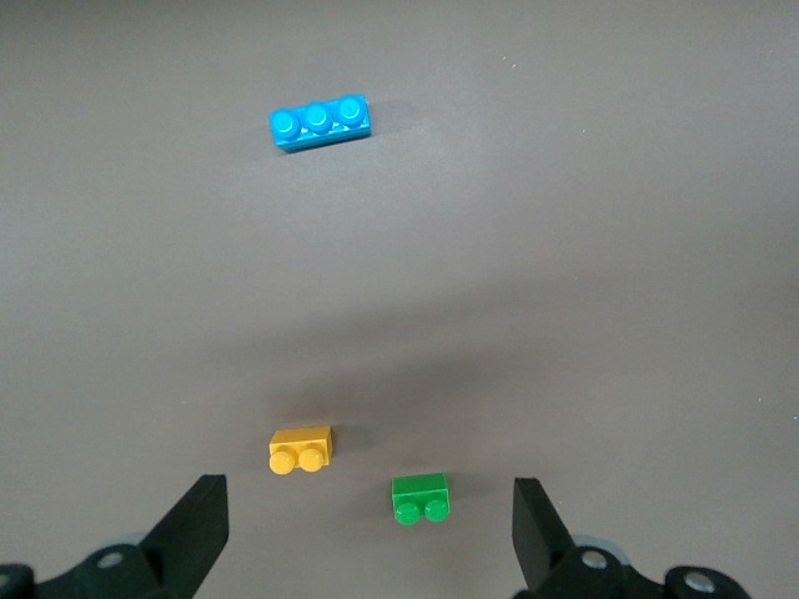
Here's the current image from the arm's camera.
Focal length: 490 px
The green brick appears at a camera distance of 543 mm.
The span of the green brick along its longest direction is 63 mm.
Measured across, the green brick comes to 44 mm.
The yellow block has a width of 67 mm.
